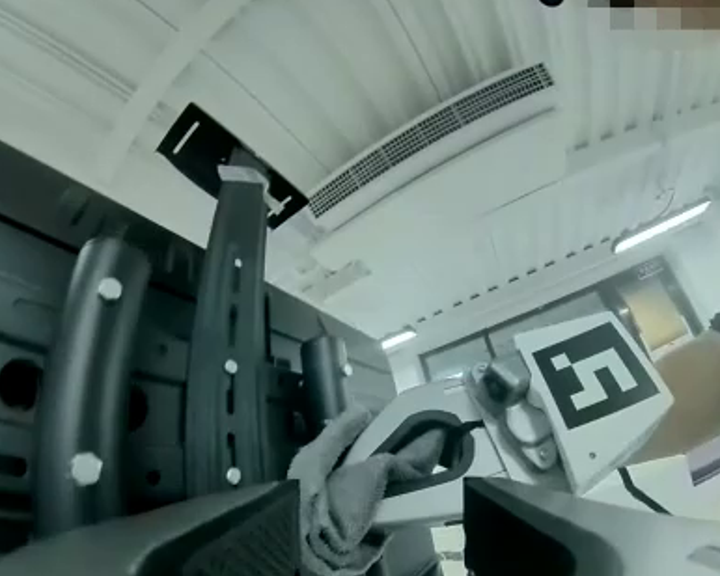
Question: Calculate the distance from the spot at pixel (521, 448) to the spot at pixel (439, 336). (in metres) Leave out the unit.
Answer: 3.77

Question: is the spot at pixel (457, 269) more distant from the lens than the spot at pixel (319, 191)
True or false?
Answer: true

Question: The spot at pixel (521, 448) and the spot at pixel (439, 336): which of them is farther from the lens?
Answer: spot at pixel (439, 336)

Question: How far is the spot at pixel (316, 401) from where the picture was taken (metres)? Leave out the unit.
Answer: 0.26

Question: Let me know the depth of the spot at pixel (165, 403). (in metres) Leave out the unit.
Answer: 0.17

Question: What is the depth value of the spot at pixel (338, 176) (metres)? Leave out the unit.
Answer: 1.48

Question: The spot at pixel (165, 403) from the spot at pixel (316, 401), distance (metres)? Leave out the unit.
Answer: 0.14

